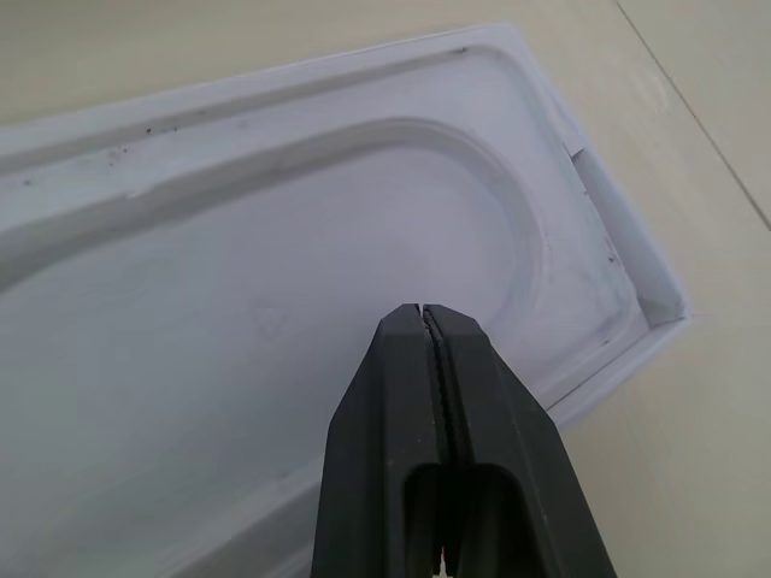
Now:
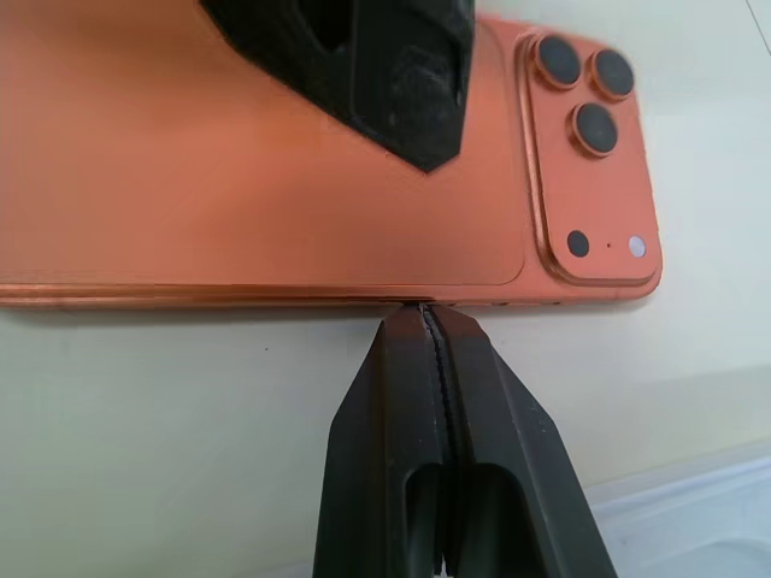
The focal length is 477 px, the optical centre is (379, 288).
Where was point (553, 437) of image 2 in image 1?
on the gripper
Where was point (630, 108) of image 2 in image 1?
out of view
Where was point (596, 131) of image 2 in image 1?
out of view
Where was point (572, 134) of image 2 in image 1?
out of view
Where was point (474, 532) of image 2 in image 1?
on the gripper
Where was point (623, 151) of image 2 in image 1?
out of view
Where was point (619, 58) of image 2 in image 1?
out of view
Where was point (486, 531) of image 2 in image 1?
on the gripper
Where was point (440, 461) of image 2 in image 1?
on the gripper
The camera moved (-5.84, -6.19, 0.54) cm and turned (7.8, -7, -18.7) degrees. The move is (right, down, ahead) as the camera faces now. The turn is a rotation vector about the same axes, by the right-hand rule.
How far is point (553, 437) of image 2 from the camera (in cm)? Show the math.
Match in image 1: it moves with the camera, so can't triangulate
Depth by eye ≈ 6.3 cm
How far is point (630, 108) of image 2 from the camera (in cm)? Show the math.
Match in image 1: out of view, so can't triangulate
Depth by eye ≈ 13.6 cm
